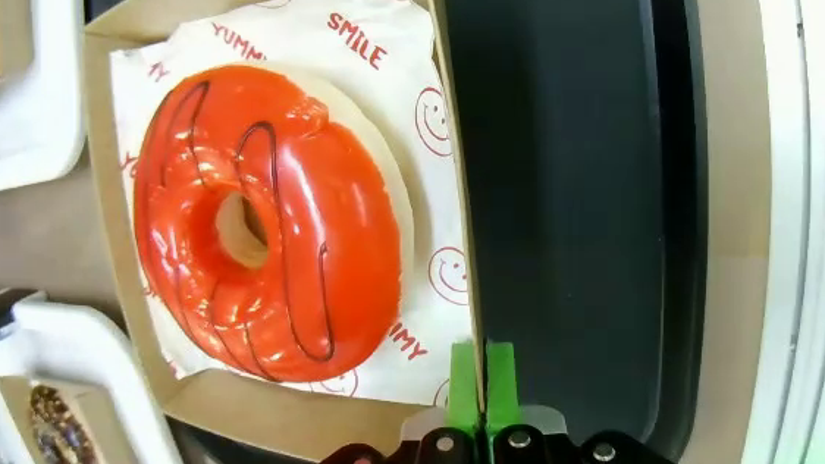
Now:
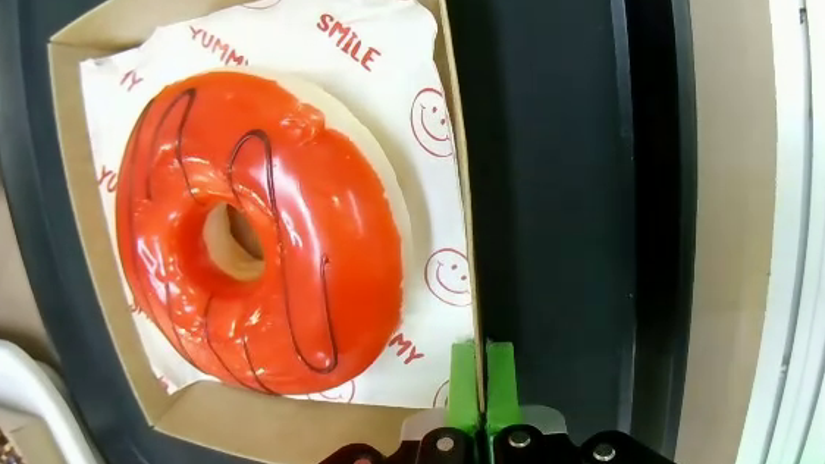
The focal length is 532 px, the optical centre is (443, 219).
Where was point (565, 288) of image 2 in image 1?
[606, 239]
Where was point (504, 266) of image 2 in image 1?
[558, 221]
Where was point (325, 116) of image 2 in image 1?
moved
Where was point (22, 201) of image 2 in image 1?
hidden
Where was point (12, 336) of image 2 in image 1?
[84, 306]
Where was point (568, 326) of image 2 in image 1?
[608, 271]
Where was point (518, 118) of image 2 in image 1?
[571, 103]
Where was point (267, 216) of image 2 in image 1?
moved
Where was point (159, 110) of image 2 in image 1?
moved
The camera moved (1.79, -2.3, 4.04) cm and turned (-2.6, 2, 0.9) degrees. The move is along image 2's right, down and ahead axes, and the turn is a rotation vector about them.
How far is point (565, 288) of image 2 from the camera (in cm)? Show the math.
Same point in image 1: (606, 239)
Lens distortion: small
Without the rotation = (606, 239) rotated by (2.6, -2, -0.9) degrees = (586, 212)
Parallax in y = 212 − 288 = -76 px
Pixels from centre = 212 − 219 = -7 px
Depth = (focal length × move down − pixels from centre × move ahead) / parallax = (532 × (-2.3) − (-7) × 4.04) / (-76) = (-1223.6 − (-28.28)) / (-76) = -1195.32 / (-76) = 15.7 cm
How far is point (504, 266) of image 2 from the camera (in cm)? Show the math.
Same point in image 1: (558, 221)
Lens distortion: small
Without the rotation = (558, 221) rotated by (2.6, -2, -0.9) degrees = (539, 195)
Parallax in y = 195 − 266 = -71 px
Pixels from centre = 195 − 219 = -24 px
Depth = (focal length × move down − pixels from centre × move ahead) / parallax = (532 × (-2.3) − (-24) × 4.04) / (-71) = (-1223.6 − (-96.96)) / (-71) = -1126.64 / (-71) = 15.9 cm
